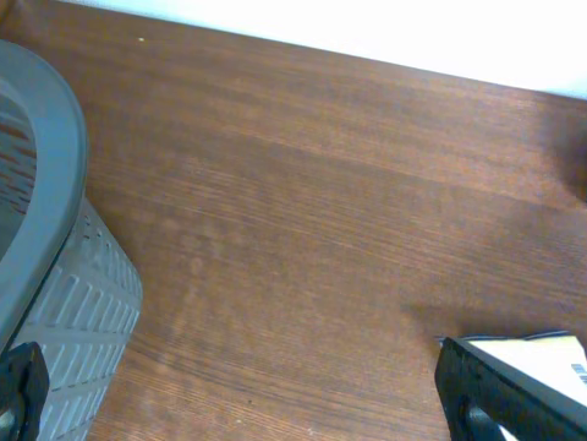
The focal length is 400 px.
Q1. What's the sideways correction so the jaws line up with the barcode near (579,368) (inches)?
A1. Something like 11.7 inches right.

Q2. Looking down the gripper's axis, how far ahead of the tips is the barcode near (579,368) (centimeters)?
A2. 18.8 centimeters or so.

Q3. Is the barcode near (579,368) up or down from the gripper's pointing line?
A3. Go down.

